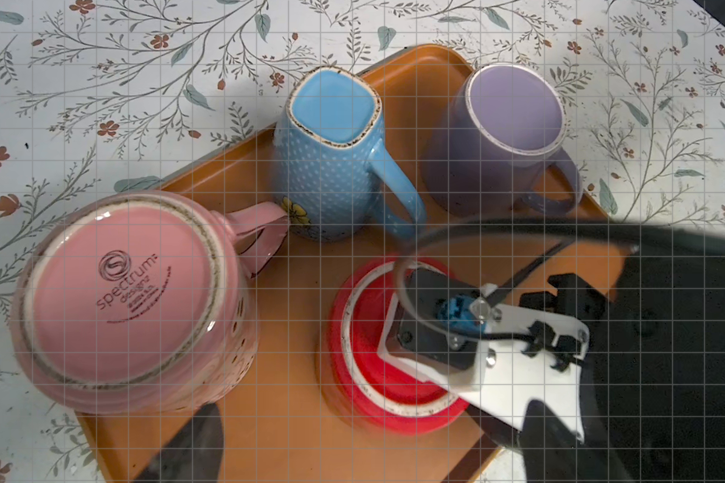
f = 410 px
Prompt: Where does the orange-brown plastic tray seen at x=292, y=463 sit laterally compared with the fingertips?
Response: Left: 5 cm.

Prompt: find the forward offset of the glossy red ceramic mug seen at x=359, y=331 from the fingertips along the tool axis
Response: Approximately 10 cm.

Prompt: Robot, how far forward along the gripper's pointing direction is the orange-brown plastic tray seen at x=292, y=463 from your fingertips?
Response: Approximately 9 cm.

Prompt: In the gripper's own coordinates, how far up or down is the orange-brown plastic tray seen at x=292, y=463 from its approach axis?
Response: Down: 16 cm.

